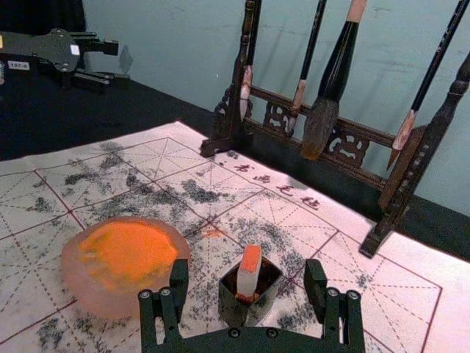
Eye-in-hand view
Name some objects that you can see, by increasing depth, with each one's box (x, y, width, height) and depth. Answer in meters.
- orange-tipped white block: [237, 245, 24, 57], 0.159 m
- white calligraphy practice mat: [0, 123, 470, 230], 0.244 m
- calligraphy brush: [387, 0, 83, 169], 0.264 m
- calligraphy brush: [300, 0, 66, 160], 0.298 m
- dark wooden brush stand: [200, 0, 270, 258], 0.319 m
- calligraphy brush: [239, 0, 23, 120], 0.379 m

